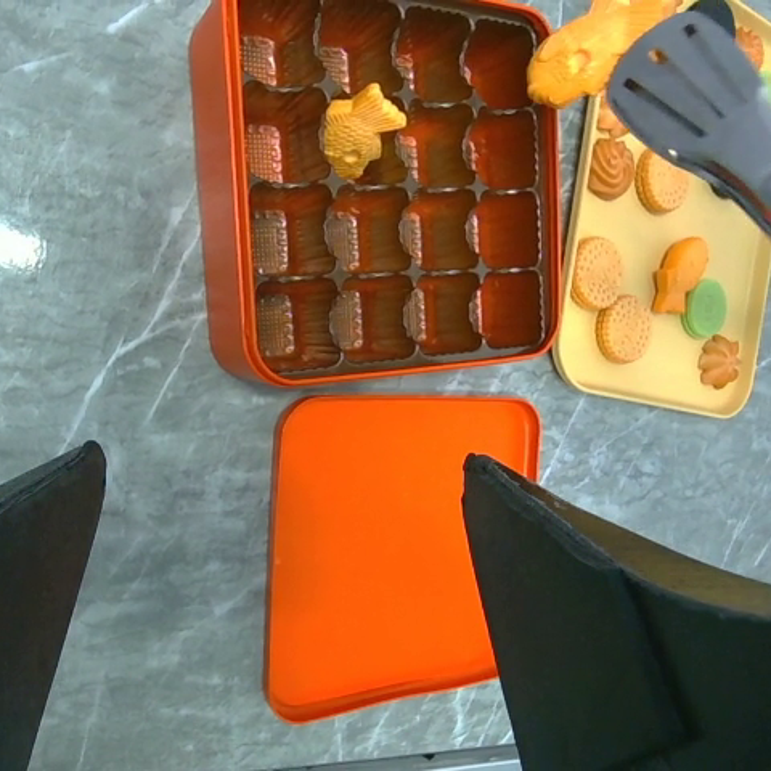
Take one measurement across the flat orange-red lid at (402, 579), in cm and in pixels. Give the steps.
True span ≈ 18.7 cm
Opposite edges: (399, 697), (407, 395)
Span in pixels = √((407 - 399)² + (697 - 395)²) = 302 px
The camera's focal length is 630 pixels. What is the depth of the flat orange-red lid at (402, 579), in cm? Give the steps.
Depth = focal length × true span / span in pixels = 630 × 18.7 / 302 = 39.0 cm
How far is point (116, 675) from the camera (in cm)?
31.5
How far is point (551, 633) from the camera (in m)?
0.10
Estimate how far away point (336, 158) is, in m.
0.31
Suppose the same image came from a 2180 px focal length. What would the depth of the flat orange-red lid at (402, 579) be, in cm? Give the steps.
Depth = focal length × true span / span in pixels = 2180 × 18.7 / 302 = 135.0 cm
